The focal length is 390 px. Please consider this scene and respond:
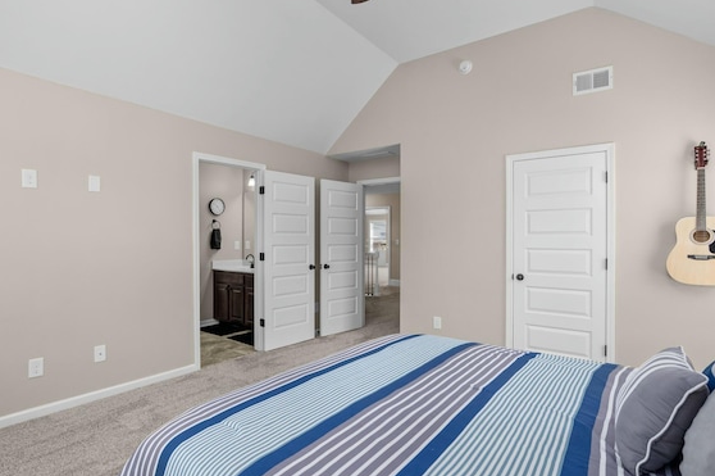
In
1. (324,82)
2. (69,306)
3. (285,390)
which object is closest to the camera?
(285,390)

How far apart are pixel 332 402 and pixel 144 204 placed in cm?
273

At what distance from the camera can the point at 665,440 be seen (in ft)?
3.33

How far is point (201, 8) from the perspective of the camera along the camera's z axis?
2857 millimetres

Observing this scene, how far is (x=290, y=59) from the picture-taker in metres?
3.69

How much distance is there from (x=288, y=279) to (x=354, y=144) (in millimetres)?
1843

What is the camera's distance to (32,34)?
2.46 meters

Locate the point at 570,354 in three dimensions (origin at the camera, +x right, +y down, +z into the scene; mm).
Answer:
(1878, 1029, 3496)

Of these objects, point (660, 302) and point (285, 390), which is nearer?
point (285, 390)

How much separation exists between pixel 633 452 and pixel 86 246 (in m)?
3.42

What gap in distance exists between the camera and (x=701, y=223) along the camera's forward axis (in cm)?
284

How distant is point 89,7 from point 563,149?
12.3 feet

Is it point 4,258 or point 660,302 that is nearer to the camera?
point 4,258

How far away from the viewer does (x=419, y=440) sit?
45.9 inches

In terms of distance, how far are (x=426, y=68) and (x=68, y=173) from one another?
346 cm

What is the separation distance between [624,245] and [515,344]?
4.11 ft

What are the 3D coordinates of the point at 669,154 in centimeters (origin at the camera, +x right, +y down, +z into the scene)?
(241, -64, 309)

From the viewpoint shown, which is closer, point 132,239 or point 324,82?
point 132,239

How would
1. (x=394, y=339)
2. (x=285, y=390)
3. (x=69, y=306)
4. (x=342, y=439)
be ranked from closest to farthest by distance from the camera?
(x=342, y=439) < (x=285, y=390) < (x=394, y=339) < (x=69, y=306)

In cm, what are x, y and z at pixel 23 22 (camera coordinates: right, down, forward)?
(-208, -134, 238)

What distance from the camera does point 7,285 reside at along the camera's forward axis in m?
2.56

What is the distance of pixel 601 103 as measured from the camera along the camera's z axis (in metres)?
3.34

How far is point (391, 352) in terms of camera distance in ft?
6.72
